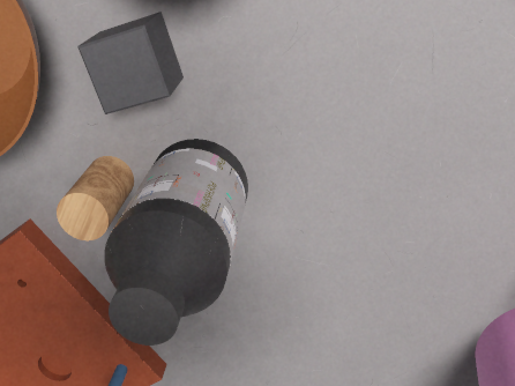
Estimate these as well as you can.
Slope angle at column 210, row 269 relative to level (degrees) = 57
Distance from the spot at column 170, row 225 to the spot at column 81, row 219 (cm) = 7.9
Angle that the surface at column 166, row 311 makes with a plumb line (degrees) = 89
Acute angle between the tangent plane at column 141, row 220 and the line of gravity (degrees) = 33
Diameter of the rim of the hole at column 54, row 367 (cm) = 2.5
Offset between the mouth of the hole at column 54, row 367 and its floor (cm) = 0.6
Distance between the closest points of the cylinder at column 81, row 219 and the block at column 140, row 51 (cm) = 4.0
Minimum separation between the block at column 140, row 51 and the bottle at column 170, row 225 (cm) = 3.5
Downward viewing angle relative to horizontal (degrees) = 63
